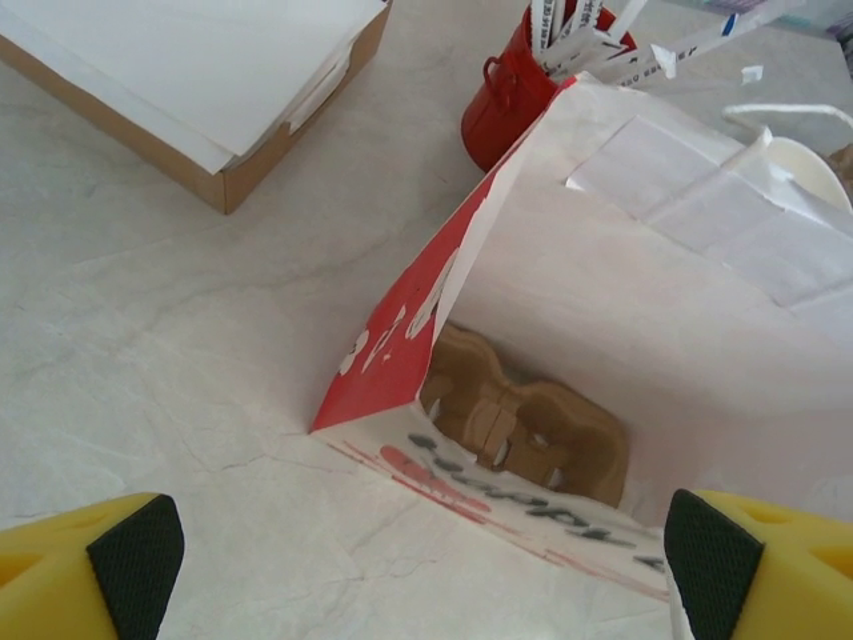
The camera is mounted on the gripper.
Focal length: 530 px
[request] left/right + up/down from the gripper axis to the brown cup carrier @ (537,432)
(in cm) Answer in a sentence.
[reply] The alignment correction needed for the brown cup carrier @ (537,432) in the gripper's frame is 8.9 centimeters to the right and 17.6 centimeters down.
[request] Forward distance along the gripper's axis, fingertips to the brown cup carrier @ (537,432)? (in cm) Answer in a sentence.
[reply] The forward distance from the fingertips along the tool axis to the brown cup carrier @ (537,432) is 25.0 centimeters.
